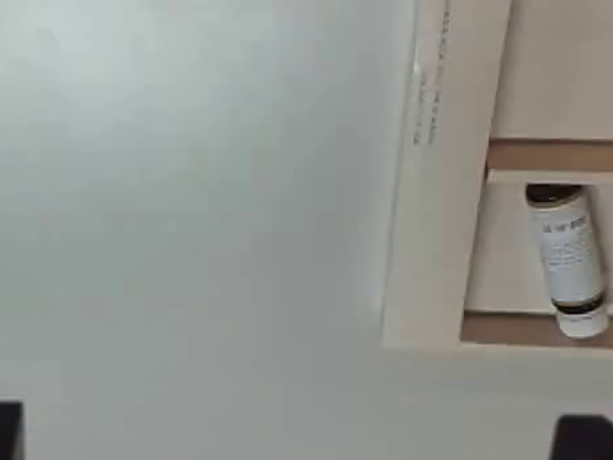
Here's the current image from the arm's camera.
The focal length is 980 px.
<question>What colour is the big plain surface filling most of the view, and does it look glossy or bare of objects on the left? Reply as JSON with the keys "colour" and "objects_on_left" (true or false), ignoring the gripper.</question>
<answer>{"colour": "pale grey", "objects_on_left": false}</answer>
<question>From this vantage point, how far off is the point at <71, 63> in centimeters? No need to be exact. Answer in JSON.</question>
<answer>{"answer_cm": 37}</answer>
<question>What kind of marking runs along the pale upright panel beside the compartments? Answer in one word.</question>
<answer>Text</answer>
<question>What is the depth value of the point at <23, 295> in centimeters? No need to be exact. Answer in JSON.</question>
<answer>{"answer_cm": 41}</answer>
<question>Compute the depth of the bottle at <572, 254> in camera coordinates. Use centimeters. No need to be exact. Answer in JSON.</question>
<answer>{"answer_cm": 40}</answer>
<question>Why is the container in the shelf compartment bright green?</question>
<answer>It isn't green; the container is mostly white with dark bands.</answer>
